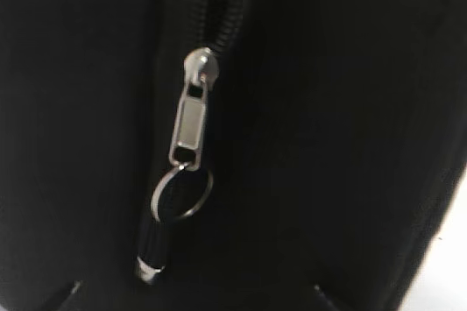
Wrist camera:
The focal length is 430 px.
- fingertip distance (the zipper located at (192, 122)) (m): 0.05
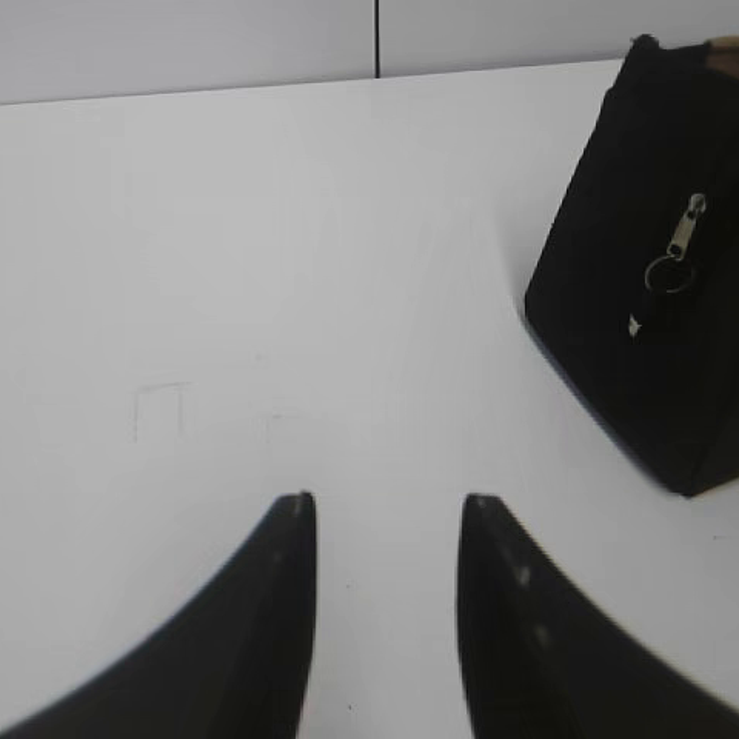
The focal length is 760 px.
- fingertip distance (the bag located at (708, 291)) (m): 0.24
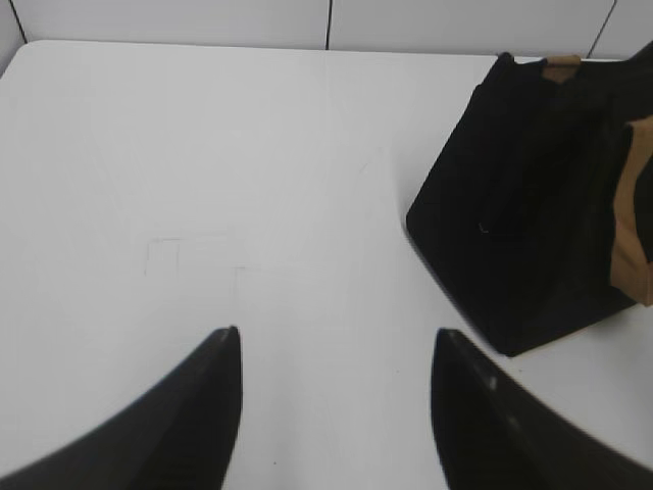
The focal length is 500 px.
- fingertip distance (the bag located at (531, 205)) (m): 0.23
